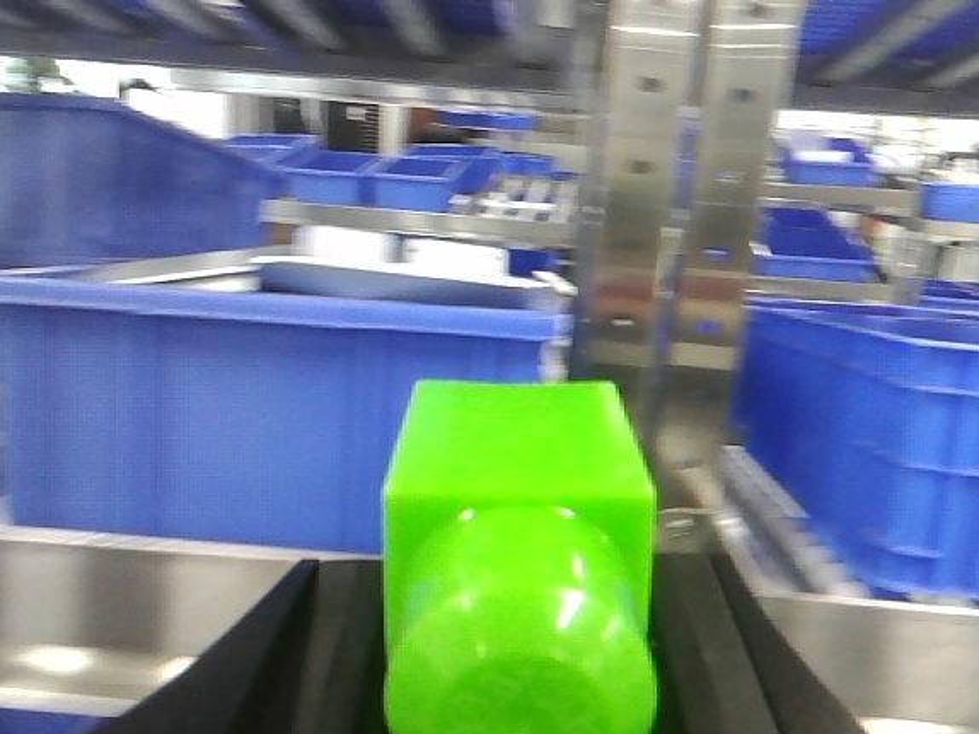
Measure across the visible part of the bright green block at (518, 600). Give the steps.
Actual size: about 2.9 cm
Opposite edges: (384, 600), (650, 600)
Apparent size = 650 - 384 = 266 px
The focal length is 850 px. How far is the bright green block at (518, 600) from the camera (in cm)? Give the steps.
Depth = focal length * actual size / apparent size = 850 * 2.9 / 266 = 9.3 cm
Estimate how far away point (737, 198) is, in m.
0.54
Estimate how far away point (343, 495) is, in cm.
50.1
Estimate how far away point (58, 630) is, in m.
0.48
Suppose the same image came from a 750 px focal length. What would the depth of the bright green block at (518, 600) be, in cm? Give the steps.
Depth = focal length * actual size / apparent size = 750 * 2.9 / 266 = 8.2 cm
